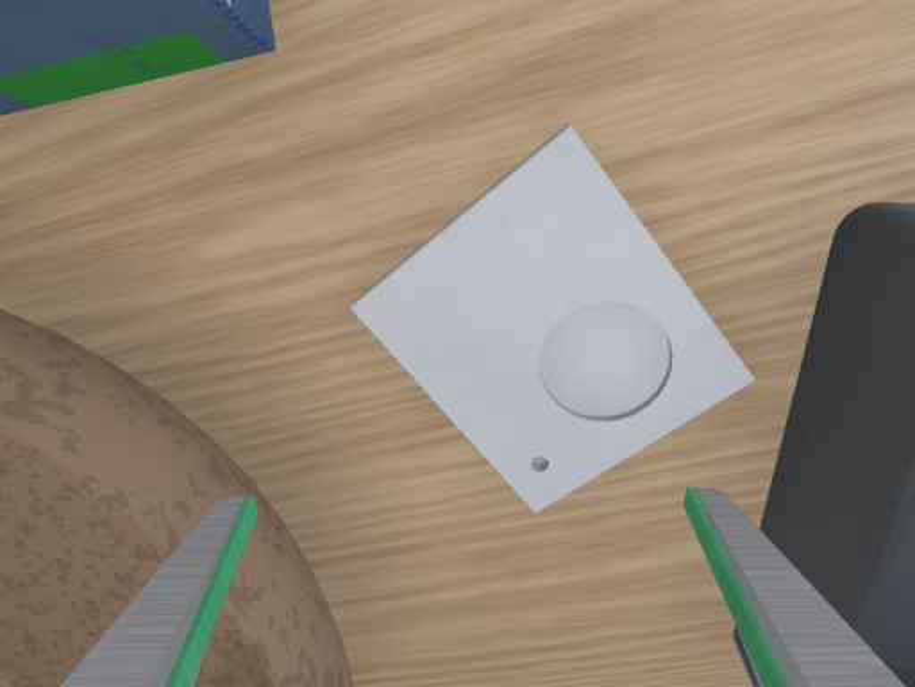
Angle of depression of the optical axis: 68°
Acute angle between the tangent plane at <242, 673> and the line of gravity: 59°
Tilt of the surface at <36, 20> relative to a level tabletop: 72°
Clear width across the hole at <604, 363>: 3.5 cm
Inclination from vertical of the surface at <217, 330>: 90°
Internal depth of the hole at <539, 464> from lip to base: 0.5 cm
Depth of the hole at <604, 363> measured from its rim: 0.3 cm
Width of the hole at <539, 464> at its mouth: 0.5 cm
